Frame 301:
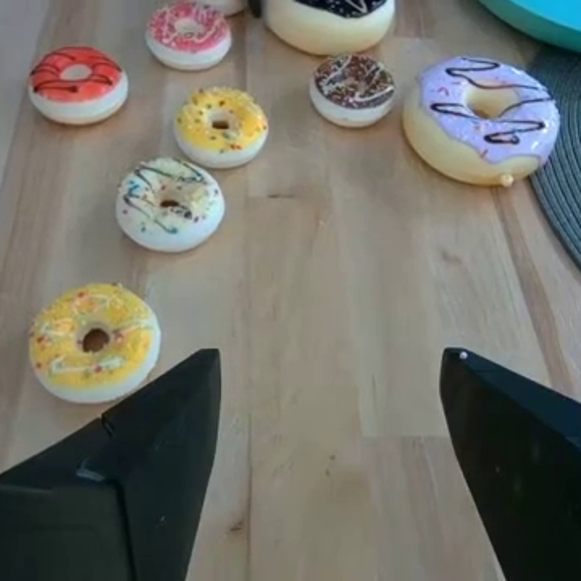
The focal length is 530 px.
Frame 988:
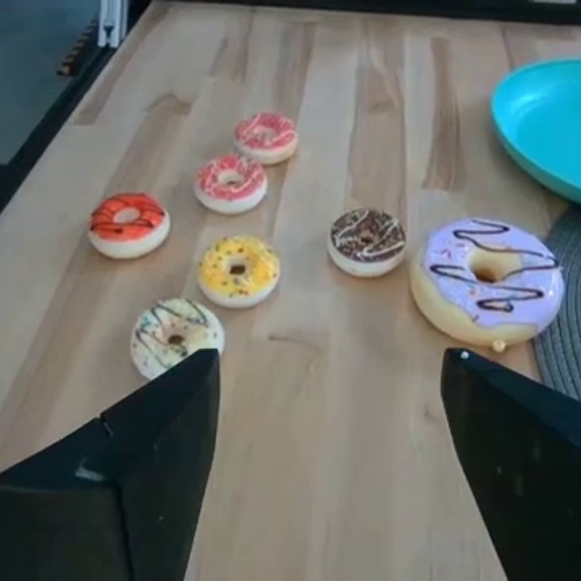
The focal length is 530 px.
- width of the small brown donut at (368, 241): 0.045 m
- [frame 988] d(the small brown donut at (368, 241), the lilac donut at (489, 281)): 0.074 m
